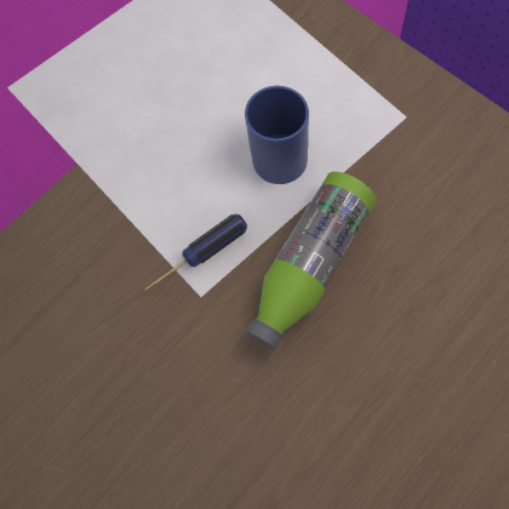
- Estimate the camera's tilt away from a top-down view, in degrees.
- 20°
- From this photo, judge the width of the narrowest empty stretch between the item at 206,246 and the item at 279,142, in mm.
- 48 millimetres
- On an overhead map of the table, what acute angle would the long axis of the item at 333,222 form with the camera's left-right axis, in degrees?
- 59°
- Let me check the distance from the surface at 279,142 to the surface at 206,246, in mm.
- 120 millimetres
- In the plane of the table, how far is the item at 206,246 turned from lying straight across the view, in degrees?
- 37°
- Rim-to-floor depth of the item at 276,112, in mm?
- 82 millimetres
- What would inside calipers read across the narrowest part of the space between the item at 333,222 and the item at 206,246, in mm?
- 44 millimetres
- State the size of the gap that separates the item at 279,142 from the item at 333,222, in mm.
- 28 millimetres
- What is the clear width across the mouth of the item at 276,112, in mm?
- 52 millimetres
